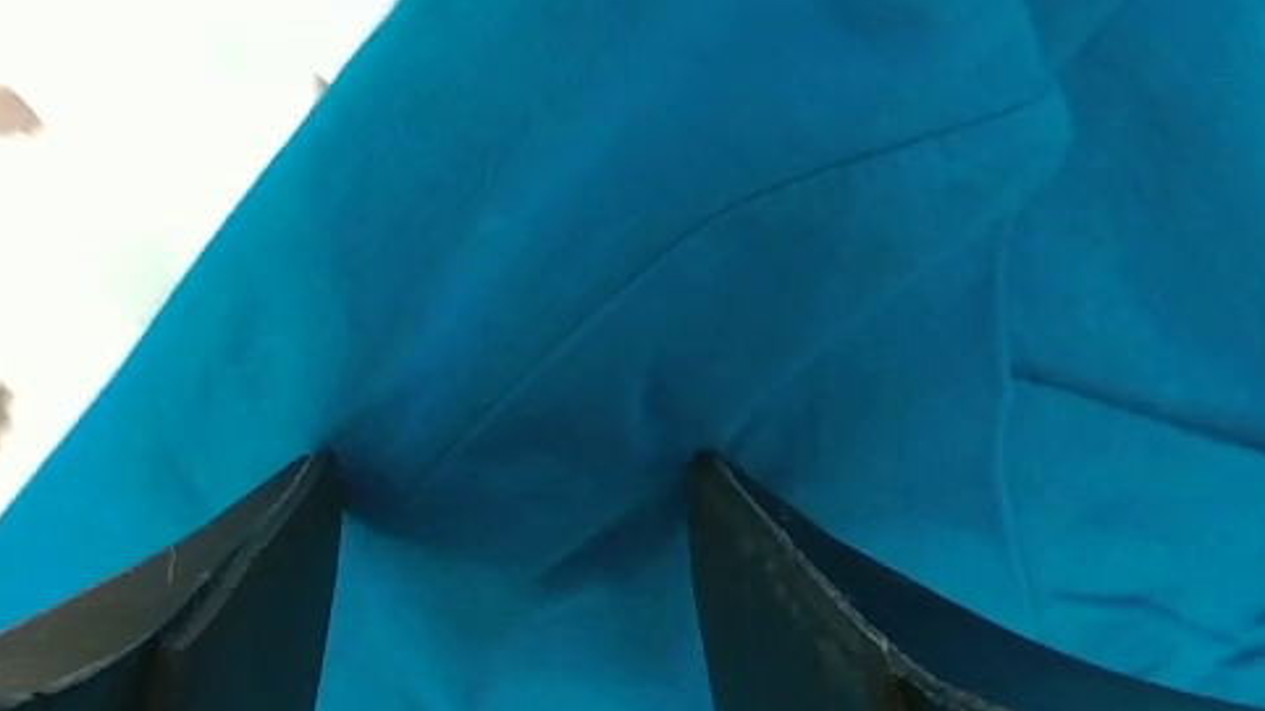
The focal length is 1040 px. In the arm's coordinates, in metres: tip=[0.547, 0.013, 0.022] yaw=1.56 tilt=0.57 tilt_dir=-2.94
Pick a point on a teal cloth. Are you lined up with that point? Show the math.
Teal cloth: at (707, 101)
Going straight down, the gripper lands at: (510, 476)
Offset right in the picture ≈ 0.025 m
Offset up in the picture ≈ 0.053 m
Picture right, in the arm's axes = (cos(yaw), sin(yaw)) = (cos(1.56), sin(1.56)) = (0.011, 1.000)
Picture up, in the arm's axes = (-sin(yaw), cos(yaw)) = (-1.000, 0.011)
Move = offset right · picture right + offset up · picture up = 0.025 · (0.011, 1.000) + 0.053 · (-1.000, 0.011) = (-0.053, 0.026) m
Goal = tip + move = (0.547, 0.013) + (-0.053, 0.026) = (0.494, 0.039) m
Length of the move = √((-0.053)² + 0.026²) = 0.059 m
Lined up (within 0.02 m)? 0.059 ≥ 0.02, so no
